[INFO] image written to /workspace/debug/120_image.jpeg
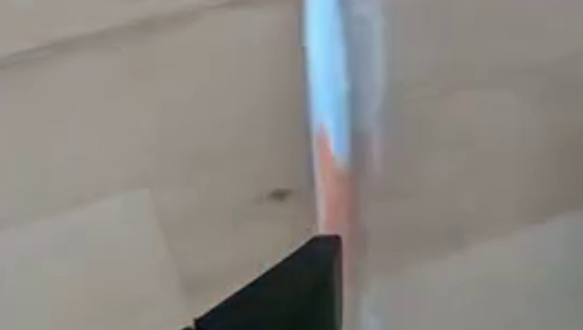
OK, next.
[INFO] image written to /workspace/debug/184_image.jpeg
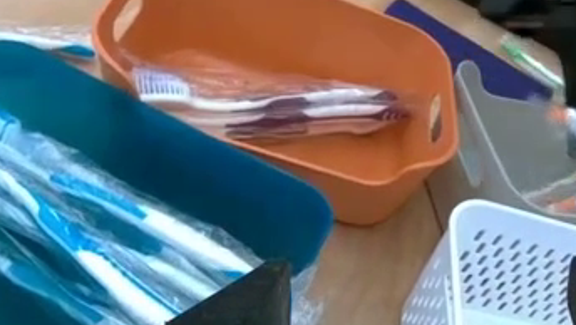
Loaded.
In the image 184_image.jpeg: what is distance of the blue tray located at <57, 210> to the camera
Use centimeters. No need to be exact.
approximately 23 centimetres
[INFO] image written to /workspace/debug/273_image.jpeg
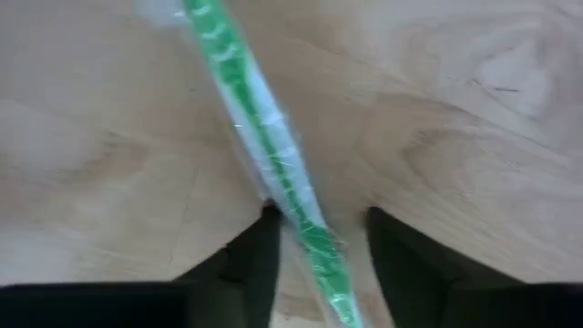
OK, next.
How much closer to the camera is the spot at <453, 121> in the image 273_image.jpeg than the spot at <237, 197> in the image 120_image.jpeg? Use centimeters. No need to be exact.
13 centimetres
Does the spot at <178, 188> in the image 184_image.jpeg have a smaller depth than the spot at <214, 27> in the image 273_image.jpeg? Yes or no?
no
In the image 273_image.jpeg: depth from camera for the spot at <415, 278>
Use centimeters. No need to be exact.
approximately 7 centimetres
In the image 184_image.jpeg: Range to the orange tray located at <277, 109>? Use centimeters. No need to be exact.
approximately 35 centimetres
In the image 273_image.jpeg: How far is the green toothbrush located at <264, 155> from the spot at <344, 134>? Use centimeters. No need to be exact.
approximately 3 centimetres
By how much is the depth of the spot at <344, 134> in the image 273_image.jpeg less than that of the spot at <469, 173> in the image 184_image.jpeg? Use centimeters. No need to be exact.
24 centimetres
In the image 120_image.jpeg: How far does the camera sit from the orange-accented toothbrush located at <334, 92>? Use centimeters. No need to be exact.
approximately 21 centimetres
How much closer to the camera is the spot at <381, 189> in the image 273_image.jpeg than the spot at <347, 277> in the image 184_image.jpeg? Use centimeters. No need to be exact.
22 centimetres
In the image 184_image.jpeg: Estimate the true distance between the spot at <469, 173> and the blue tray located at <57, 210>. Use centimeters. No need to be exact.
approximately 23 centimetres
